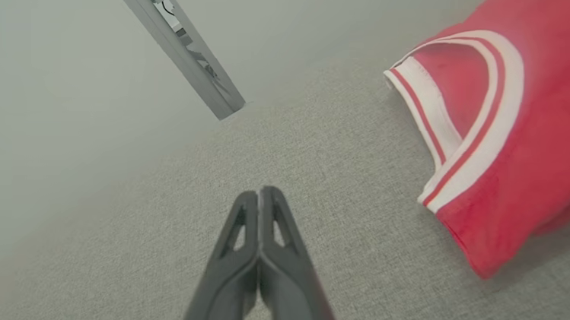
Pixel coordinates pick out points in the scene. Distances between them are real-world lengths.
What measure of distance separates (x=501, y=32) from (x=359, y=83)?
137 mm

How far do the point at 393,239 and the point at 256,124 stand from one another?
22.0 cm

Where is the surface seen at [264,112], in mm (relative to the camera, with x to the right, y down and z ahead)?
(-23, -52, 419)

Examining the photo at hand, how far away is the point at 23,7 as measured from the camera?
0.609m

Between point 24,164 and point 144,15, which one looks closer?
point 144,15

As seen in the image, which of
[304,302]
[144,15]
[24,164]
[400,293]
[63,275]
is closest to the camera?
[304,302]

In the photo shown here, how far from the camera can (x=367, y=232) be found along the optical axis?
23.3cm

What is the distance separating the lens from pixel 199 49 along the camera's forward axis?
2.300 ft

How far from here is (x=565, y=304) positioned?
0.546ft

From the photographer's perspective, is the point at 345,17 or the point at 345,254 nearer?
the point at 345,254

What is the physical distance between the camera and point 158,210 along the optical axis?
14.48 inches

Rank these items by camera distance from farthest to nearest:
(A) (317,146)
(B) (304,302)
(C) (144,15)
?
(C) (144,15)
(A) (317,146)
(B) (304,302)

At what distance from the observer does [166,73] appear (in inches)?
28.02

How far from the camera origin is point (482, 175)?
0.628 feet

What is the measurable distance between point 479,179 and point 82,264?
368mm

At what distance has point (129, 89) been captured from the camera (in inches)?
28.18

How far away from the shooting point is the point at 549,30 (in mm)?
210

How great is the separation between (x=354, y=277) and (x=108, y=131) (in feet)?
2.248

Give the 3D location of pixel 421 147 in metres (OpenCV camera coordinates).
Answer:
(0.091, -0.009, 0.261)

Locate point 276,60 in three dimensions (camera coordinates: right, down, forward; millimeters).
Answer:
(-17, -192, 730)

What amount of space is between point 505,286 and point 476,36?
0.150m

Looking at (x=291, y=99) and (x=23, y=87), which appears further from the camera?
(x=23, y=87)

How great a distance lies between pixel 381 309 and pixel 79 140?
0.745 metres
